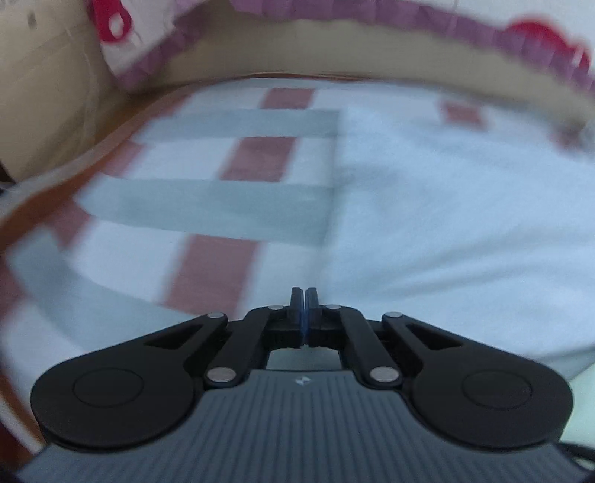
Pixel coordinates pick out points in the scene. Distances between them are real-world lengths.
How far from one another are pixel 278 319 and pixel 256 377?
0.149 ft

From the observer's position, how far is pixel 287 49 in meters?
0.384

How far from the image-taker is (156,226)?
0.243 meters

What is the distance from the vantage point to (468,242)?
212mm

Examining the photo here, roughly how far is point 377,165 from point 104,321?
29.2cm

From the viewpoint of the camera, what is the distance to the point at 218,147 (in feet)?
1.022

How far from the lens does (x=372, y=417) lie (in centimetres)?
4.8

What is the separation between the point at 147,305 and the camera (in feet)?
0.643

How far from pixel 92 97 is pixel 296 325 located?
1.874ft

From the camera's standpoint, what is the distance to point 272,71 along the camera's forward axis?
425mm

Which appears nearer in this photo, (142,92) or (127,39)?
(127,39)

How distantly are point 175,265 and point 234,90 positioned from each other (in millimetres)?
329

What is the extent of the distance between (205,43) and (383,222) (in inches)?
17.78

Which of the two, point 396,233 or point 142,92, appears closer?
point 396,233

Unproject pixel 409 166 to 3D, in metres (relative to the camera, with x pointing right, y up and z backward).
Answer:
(0.110, 0.075, -0.257)

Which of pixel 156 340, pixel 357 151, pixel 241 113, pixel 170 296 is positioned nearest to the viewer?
pixel 156 340

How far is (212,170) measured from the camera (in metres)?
0.287

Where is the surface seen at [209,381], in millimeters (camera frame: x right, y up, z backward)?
(-22, -34, -59)

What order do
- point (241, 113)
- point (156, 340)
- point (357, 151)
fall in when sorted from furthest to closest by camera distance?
point (241, 113) → point (357, 151) → point (156, 340)

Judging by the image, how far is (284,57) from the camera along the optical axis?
1.310 feet

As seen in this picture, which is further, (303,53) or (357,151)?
(303,53)

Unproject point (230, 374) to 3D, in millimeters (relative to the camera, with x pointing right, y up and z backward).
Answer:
(-17, -33, -62)

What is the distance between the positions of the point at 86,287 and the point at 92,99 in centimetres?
40.9
